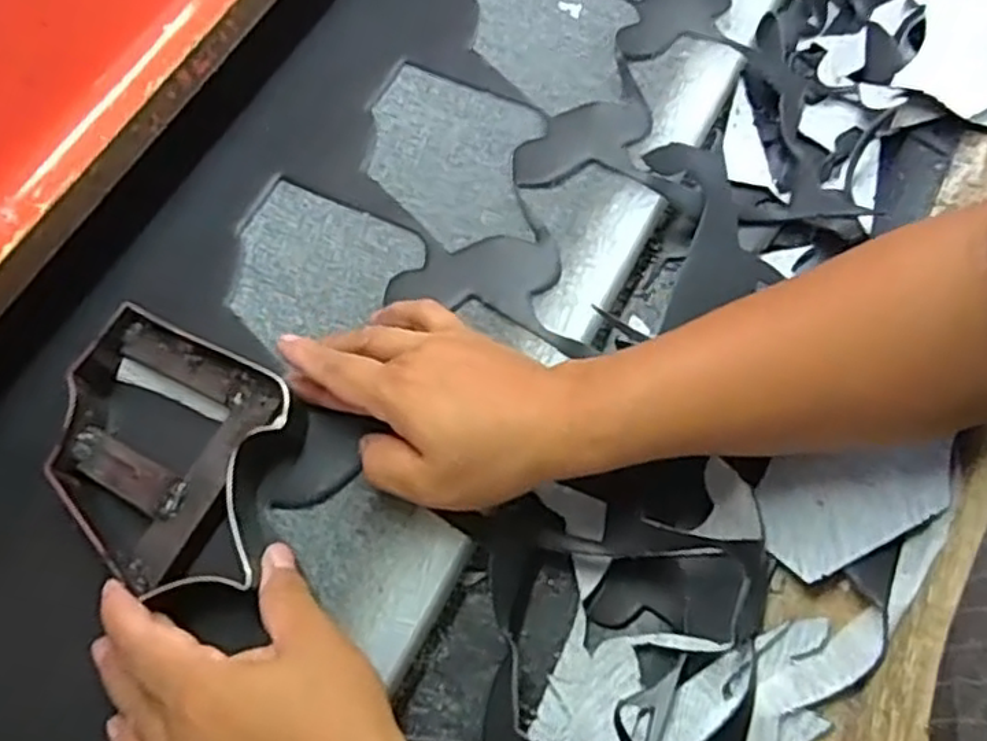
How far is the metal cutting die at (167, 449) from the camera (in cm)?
39.2
